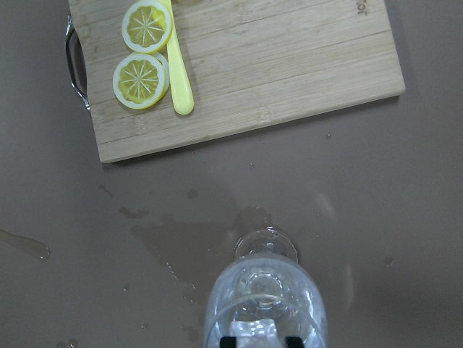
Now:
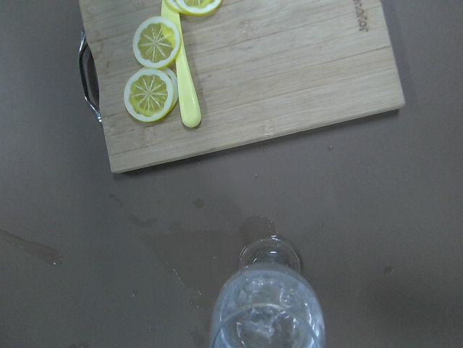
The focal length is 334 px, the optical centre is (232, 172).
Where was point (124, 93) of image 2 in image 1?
[112, 79]
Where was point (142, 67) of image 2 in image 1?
[132, 52]
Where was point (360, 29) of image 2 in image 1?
[359, 12]
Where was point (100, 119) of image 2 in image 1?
[88, 107]
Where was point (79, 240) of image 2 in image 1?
[67, 233]
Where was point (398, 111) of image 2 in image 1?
[398, 97]
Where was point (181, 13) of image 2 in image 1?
out of view
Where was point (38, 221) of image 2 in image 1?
[24, 214]
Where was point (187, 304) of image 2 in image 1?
[181, 299]
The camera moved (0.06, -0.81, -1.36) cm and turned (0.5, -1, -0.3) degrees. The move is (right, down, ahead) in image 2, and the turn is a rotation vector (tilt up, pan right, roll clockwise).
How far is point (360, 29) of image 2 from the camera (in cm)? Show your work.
In image 1: (359, 12)
Lens distortion: small
With the camera's turn undone = (359, 12) rotated by (-0.5, 1, 0.3) degrees = (366, 15)
Disparity in y = 15 - 29 = -14 px
Pixels from centre = 15 - 172 = -157 px
Depth = (focal length · move down - pixels from centre · move ahead) / disparity = (334 · (-0.81) - (-157) · (-1.36)) / (-14) = (-270.54 - 213.52) / (-14) = -484.06 / (-14) = 34.6 cm
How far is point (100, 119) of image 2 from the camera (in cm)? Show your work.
In image 1: (88, 107)
Lens distortion: small
With the camera's turn undone = (88, 107) rotated by (-0.5, 1, 0.3) degrees = (95, 110)
Disparity in y = 110 - 119 = -9 px, too small to triangulate
Estimated depth ≈ 39.9 cm
